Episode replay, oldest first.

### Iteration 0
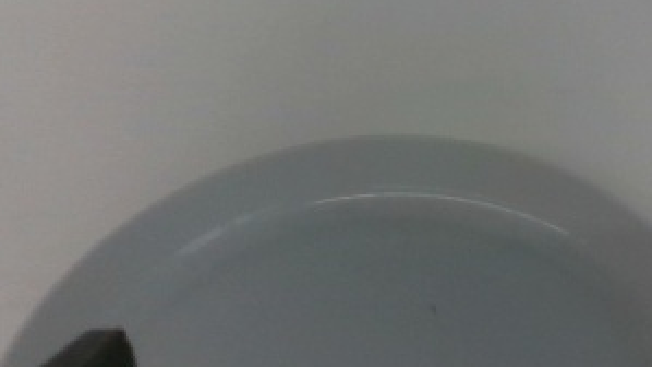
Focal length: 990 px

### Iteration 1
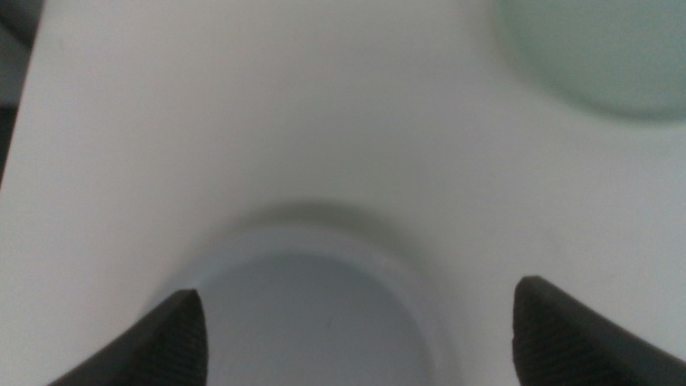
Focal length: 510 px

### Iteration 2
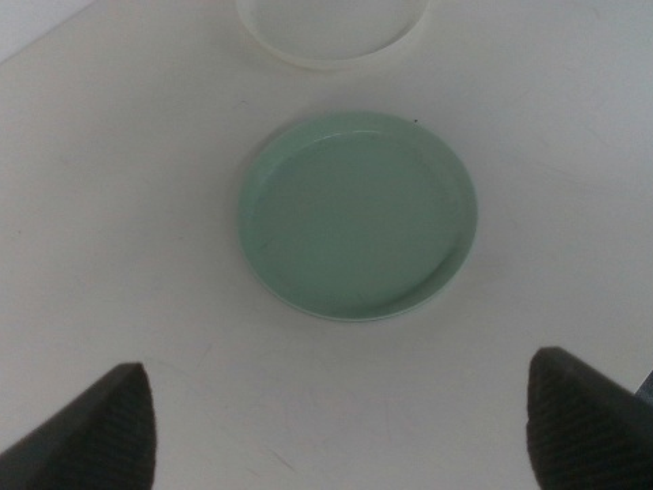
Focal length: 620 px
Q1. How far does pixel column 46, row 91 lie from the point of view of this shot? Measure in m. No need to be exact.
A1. approx. 0.60 metres

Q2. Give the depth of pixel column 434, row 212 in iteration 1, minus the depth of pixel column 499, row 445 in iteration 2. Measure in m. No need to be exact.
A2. -0.10 metres

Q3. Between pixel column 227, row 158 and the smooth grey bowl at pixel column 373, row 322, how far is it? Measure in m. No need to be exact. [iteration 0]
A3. approx. 0.09 metres

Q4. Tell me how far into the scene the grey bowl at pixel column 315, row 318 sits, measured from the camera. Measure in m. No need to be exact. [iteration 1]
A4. approx. 0.29 metres

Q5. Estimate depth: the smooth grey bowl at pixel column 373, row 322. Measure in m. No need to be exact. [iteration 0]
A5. approx. 0.28 metres

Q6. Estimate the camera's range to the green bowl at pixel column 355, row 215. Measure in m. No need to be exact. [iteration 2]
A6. approx. 0.51 metres

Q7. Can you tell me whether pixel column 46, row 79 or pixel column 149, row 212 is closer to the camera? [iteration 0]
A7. pixel column 149, row 212

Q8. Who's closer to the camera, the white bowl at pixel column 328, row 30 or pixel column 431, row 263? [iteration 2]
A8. pixel column 431, row 263

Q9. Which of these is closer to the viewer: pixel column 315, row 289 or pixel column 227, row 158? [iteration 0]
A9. pixel column 315, row 289

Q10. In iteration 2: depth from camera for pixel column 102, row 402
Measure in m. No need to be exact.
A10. approx. 0.10 metres

